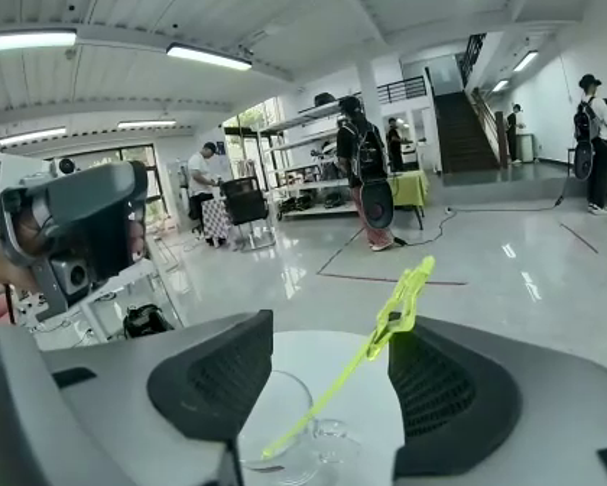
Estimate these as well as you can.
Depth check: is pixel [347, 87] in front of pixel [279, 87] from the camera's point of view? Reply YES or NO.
NO
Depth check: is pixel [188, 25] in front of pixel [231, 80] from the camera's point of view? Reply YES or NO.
YES
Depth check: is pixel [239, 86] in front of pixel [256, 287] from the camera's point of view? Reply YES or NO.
NO
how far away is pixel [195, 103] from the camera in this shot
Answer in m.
3.88 meters
